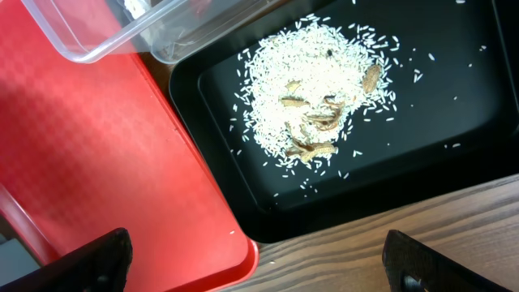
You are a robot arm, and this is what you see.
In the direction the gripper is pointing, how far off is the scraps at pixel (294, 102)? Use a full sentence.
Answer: The forward distance from the fingertips along the gripper's pointing direction to the scraps at pixel (294, 102) is 16.2 cm.
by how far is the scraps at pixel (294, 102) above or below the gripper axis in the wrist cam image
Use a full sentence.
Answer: On the wrist cam picture, the scraps at pixel (294, 102) are away from where the fingers aim, vertically, by 0.7 cm up.
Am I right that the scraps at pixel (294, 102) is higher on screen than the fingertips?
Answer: Yes.
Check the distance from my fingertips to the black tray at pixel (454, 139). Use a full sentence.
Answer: From the end effector fingertips to the black tray at pixel (454, 139) it is 22.5 cm.
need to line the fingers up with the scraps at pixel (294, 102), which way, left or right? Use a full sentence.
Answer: Compared with the jaws, the scraps at pixel (294, 102) are off to the right.
